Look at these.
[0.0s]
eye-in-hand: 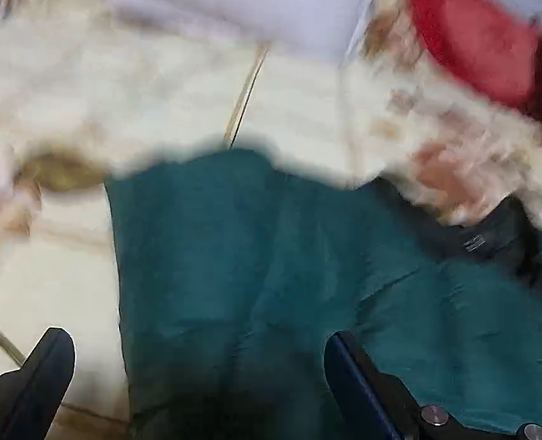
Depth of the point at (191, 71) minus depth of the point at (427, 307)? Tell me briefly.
By about 24.4 cm.

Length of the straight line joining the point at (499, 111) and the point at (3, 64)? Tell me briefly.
Best guess: 90.0 cm.

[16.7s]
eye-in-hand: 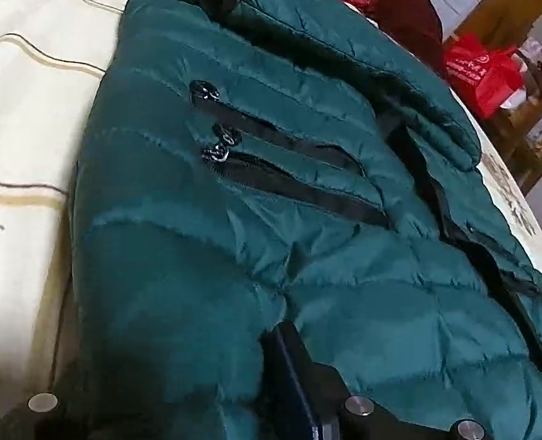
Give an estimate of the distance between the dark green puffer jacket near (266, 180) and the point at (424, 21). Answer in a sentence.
I get 155.0 cm.

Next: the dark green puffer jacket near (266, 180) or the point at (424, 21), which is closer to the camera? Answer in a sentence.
It's the dark green puffer jacket near (266, 180).

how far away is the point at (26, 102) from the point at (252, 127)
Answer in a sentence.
They're about 11.3 cm apart.

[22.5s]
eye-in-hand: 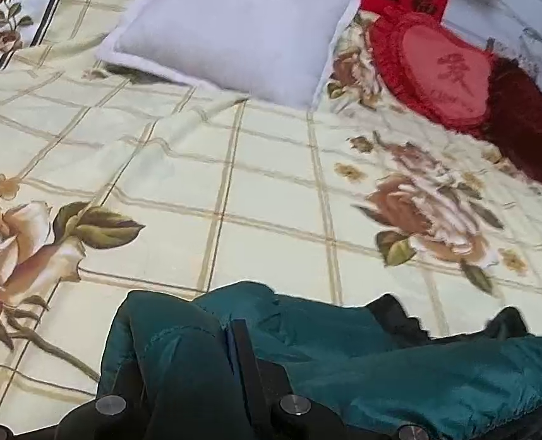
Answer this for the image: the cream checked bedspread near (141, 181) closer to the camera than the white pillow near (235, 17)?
Yep.

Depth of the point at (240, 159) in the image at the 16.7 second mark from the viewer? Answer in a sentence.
The camera is 17.0 cm from the point at (240, 159) in the image at the 16.7 second mark.

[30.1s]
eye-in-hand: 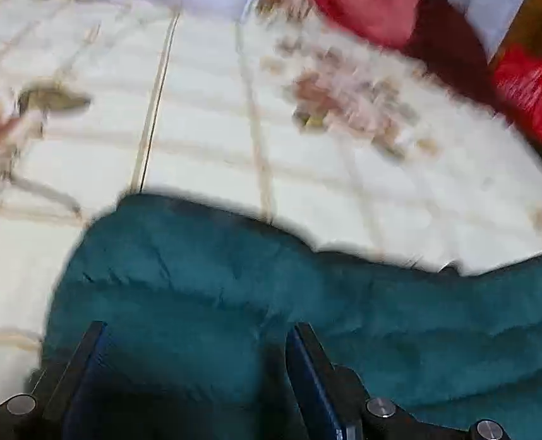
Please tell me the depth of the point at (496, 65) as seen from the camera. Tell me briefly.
Around 131.7 cm.

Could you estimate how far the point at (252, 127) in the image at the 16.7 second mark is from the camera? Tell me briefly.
Somewhere near 19.6 cm.

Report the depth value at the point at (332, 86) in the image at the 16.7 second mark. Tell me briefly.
About 30.2 cm from the camera.

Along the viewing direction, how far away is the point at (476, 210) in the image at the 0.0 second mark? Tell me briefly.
Looks like 34.3 cm.

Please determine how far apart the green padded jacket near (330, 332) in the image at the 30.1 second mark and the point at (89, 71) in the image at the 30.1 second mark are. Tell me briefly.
37.2 cm

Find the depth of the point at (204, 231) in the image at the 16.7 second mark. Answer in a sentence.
The depth is 11.8 cm.

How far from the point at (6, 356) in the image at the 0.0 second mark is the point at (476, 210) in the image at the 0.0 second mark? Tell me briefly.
~38.6 cm

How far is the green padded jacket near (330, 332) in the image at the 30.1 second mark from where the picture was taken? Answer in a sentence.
I'd estimate 17.9 cm.

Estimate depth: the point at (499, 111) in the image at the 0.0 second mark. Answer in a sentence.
That's 73.9 cm.

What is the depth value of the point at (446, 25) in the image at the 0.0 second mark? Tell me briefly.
Around 80.8 cm.

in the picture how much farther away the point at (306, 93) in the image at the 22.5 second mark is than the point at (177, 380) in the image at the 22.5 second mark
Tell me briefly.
59.4 cm, approximately.

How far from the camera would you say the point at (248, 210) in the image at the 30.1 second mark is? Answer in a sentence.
Its depth is about 32.1 cm.

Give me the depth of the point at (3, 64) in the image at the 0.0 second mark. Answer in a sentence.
The depth is 32.6 cm.

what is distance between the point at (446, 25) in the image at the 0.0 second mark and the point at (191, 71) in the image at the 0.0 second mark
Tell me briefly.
Estimated: 73.9 cm.

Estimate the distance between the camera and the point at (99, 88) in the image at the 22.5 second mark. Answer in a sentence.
It's about 53.2 cm away.

